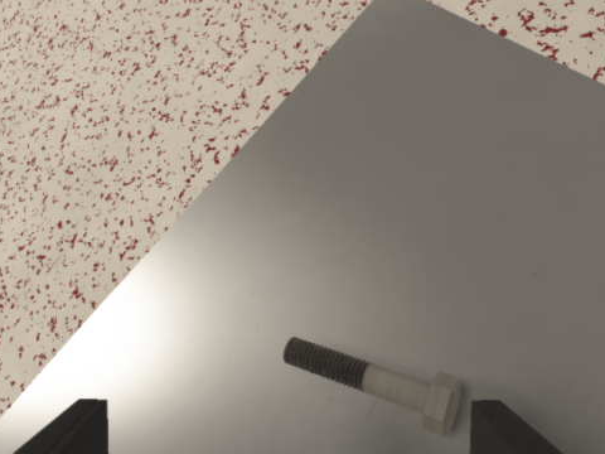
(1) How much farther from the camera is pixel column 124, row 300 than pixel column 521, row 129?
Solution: 0.054 m.
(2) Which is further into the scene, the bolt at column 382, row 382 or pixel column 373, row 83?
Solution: Pixel column 373, row 83.
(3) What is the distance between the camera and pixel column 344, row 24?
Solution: 0.283 m.
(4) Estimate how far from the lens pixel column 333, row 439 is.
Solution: 0.212 m.
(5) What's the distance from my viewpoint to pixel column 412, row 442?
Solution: 0.200 m.
